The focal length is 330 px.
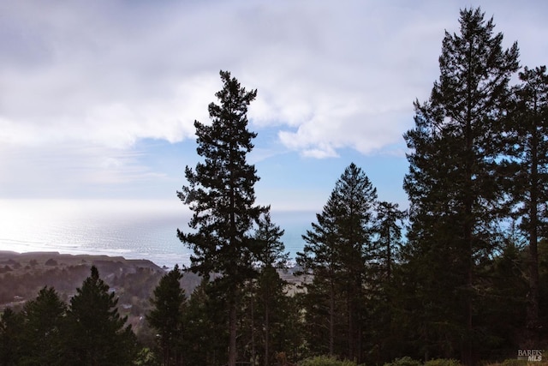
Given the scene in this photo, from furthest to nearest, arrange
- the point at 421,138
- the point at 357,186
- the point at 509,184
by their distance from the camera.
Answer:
1. the point at 357,186
2. the point at 421,138
3. the point at 509,184

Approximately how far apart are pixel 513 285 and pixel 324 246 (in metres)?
12.6

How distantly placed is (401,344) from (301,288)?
29.0ft

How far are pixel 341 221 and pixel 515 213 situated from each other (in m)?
11.7

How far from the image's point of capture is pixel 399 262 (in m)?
25.6

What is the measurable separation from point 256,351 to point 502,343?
1048 inches

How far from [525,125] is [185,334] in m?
36.7

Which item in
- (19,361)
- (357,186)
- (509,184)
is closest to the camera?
(509,184)

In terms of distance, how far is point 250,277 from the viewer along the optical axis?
1861 centimetres

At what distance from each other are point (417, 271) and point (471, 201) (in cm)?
484

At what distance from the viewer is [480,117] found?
1374cm

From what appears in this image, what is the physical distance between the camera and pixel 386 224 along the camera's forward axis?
27234 mm

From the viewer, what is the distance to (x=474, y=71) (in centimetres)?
1388

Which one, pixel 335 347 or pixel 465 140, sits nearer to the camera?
pixel 465 140

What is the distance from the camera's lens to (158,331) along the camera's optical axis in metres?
37.5

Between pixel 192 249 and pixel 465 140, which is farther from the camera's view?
pixel 192 249

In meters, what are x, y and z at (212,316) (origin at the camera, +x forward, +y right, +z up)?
(20.94, -3.91, -8.54)

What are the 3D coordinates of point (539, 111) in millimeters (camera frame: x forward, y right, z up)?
(16688, 13503, 3621)

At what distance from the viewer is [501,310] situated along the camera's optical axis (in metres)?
14.8

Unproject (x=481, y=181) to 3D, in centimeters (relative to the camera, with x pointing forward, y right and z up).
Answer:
(1312, 832, 7)

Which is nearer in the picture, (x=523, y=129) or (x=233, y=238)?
(x=523, y=129)

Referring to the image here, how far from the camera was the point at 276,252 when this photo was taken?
94.1ft

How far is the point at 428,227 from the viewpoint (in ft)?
50.9
